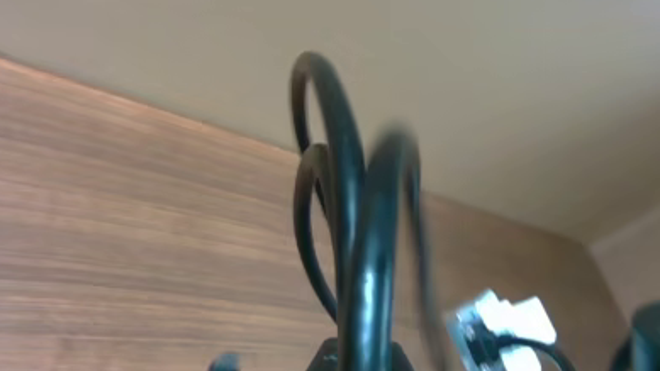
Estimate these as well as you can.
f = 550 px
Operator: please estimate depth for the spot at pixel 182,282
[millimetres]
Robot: 521 mm, roughly.
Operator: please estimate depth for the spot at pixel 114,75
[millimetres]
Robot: 599 mm, roughly.
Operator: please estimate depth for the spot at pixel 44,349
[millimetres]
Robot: 422 mm, roughly.
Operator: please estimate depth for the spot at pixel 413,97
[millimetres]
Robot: 689 mm, roughly.
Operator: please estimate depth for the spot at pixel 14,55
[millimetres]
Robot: 561 mm, roughly.
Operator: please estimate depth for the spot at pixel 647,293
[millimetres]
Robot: 977 mm, roughly.
